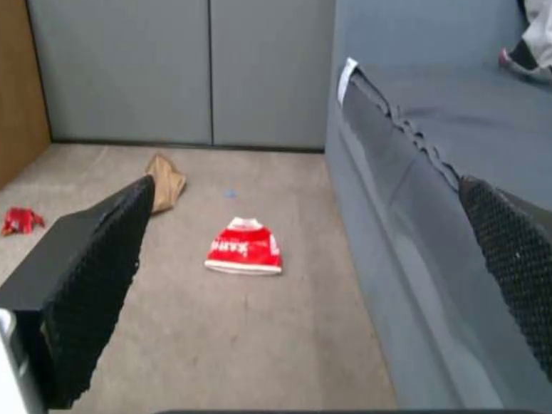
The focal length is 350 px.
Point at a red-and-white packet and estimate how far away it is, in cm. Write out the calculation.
Position in the image: (245, 249)
Edge pixels: (211, 244), (278, 247)
Apparent span = √((278 − 211)² + (247 − 244)²) = 67 px
True span ≈ 15.5 cm
Depth = focal length × true span ÷ apparent span = 350 × 15.5 ÷ 67 = 81.0 cm
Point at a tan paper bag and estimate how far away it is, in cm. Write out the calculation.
Position in the image: (169, 180)
Edge pixels: (162, 155), (171, 207)
Apparent span = √((171 − 162)² + (207 − 155)²) = 53 px
True span ≈ 15.8 cm
Depth = focal length × true span ÷ apparent span = 350 × 15.8 ÷ 53 = 104.3 cm
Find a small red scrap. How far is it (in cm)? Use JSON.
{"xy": [19, 219], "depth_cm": 85.9}
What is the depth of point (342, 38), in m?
1.024
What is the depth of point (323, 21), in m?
1.189
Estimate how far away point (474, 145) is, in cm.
48.4
